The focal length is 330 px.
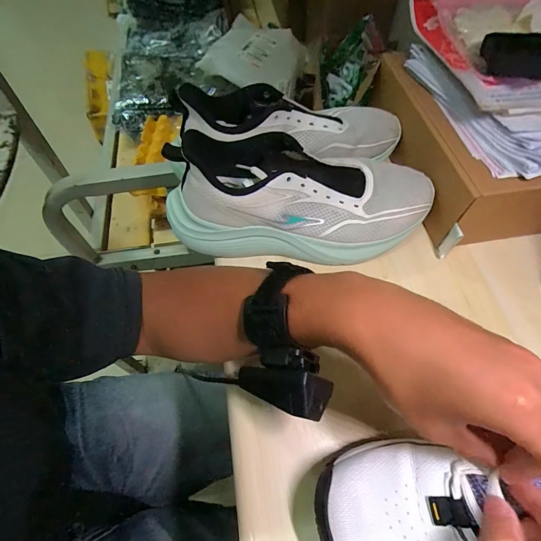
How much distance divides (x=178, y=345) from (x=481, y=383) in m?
0.231

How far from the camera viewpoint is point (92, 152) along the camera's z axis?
57.09 inches

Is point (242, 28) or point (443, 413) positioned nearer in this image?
point (443, 413)

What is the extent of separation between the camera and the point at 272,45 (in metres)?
0.971

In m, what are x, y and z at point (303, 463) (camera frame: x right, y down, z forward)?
(0.027, 0.158, 0.269)

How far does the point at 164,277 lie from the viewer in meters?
0.316

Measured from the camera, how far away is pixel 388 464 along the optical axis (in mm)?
225

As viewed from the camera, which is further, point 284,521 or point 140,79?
point 140,79

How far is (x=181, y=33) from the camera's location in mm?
1177

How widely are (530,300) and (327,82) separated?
0.558 m

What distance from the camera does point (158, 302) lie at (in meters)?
0.303

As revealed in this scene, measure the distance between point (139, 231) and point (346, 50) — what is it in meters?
0.608

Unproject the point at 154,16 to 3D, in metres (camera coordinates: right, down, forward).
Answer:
(-0.453, -0.994, 1.286)

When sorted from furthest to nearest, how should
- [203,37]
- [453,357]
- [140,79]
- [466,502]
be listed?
[203,37]
[140,79]
[466,502]
[453,357]

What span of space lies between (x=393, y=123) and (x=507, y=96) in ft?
0.367

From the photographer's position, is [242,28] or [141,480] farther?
[242,28]

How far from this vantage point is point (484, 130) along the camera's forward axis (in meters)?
0.338

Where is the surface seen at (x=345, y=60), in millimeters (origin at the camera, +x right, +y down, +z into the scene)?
(149, -415, 650)

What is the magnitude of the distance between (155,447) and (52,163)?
1.863ft

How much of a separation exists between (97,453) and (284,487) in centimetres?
28.9

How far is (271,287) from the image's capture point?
0.784 feet

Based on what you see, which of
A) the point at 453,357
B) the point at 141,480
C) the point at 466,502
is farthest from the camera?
the point at 141,480

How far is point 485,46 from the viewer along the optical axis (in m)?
0.351
